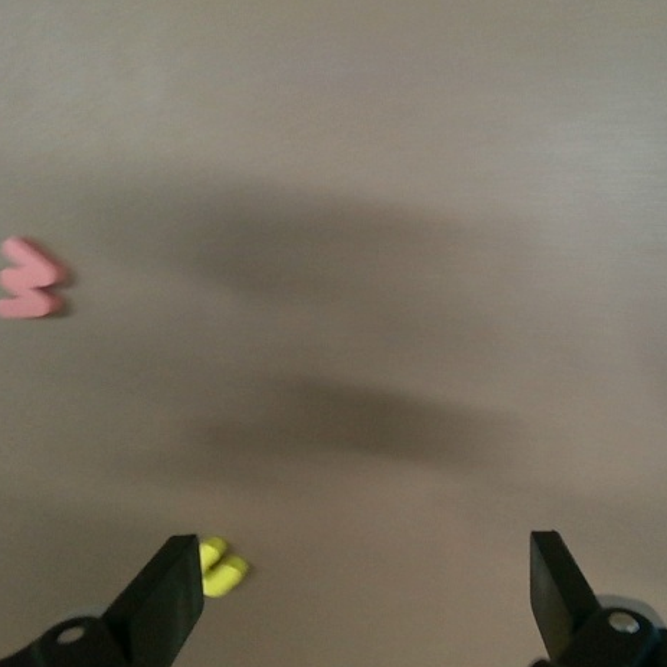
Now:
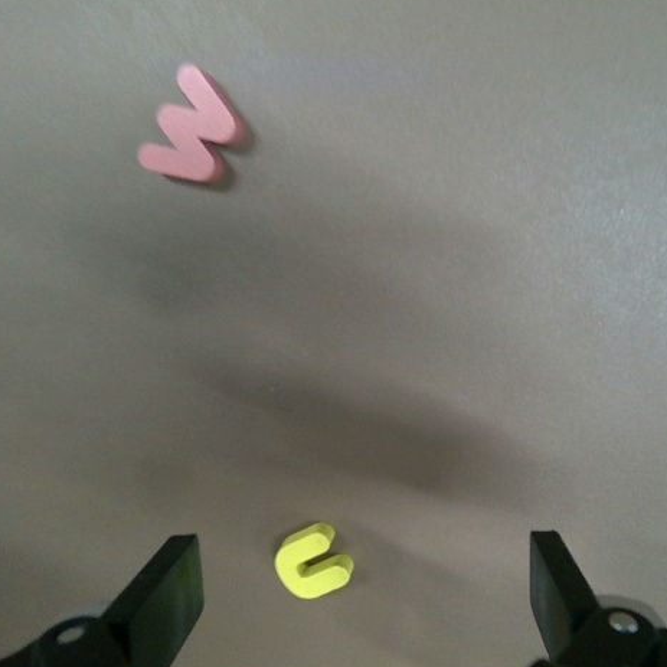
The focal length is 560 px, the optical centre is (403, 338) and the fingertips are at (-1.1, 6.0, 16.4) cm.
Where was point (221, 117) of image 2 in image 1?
[42, 268]
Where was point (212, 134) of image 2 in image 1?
[39, 282]
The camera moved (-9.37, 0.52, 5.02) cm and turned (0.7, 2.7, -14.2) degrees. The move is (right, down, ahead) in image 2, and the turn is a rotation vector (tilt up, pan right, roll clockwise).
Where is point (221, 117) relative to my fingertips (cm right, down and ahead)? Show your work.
Same point in image 1: (42, 268)
Lens distortion: small
Without the rotation = (42, 268) rotated by (-0.7, -2.7, 14.2) degrees = (33, 181)
Parallax in x = 33 - 221 = -188 px
Pixels from centre = 33 - 403 = -370 px
Depth = (focal length * move right - pixels from centre * move ahead) / parallax = (560 * (-9.37) - (-370) * 5.02) / (-188) = (-5247.2 - (-1857.4)) / (-188) = -3389.8 / (-188) = 18.0 cm
Right of the camera = (x - centre x) * depth / focal length = (221 - 403) * 18.0 / 560 = -5.8 cm
Down from the camera = (y - centre y) * depth / focal length = (117 - 338) * 18.0 / 560 = -7.1 cm
From the fingertips = (right, down, depth) - fingertips = (-5.8, -7.1, 18.0) - (-1.1, 6.0, 16.4) = (-4.7, -13.1, 1.6) cm
Would the fingertips close on that exact spot? no
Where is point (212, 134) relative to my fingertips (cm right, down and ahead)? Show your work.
Same point in image 1: (39, 282)
Lens distortion: small
Without the rotation = (39, 282) rotated by (-0.7, -2.7, 14.2) degrees = (26, 194)
Parallax in x = 26 - 212 = -186 px
Pixels from centre = 26 - 403 = -377 px
Depth = (focal length * move right - pixels from centre * move ahead) / parallax = (560 * (-9.37) - (-377) * 5.02) / (-186) = (-5247.2 - (-1892.54)) / (-186) = -3354.66 / (-186) = 18.0 cm
Right of the camera = (x - centre x) * depth / focal length = (212 - 403) * 18.0 / 560 = -6.1 cm
Down from the camera = (y - centre y) * depth / focal length = (134 - 338) * 18.0 / 560 = -6.6 cm
From the fingertips = (right, down, depth) - fingertips = (-6.1, -6.6, 18.0) - (-1.1, 6.0, 16.4) = (-5.0, -12.6, 1.6) cm
Would the fingertips close on that exact spot? no
